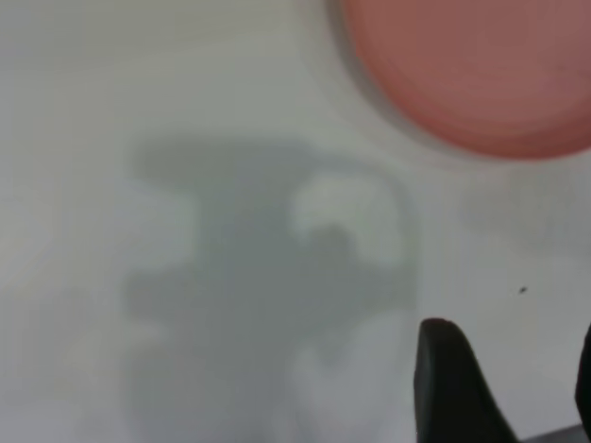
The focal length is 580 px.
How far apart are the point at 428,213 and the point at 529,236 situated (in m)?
0.052

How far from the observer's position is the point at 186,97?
0.271 m

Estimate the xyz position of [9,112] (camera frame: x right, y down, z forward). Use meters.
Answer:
(-0.127, -0.049, 0.263)

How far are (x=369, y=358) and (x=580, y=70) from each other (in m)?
0.179

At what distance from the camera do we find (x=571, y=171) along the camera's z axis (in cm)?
29.3

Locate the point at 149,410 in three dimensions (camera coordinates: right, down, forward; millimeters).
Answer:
(-68, 88, 271)

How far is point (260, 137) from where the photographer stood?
0.901ft

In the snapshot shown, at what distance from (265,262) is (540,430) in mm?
162

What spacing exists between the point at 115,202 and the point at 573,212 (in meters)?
0.223

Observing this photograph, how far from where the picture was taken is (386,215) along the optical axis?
28.0 cm

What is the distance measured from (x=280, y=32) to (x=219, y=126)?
54mm

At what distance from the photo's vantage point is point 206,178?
10.68 inches

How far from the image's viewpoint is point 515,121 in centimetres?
29.2

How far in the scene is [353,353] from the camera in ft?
0.913

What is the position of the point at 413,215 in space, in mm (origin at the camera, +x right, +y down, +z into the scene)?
(58, -3, 282)

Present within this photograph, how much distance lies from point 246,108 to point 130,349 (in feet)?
0.411

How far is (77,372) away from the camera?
0.267m

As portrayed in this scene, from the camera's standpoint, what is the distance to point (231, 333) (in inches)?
10.75
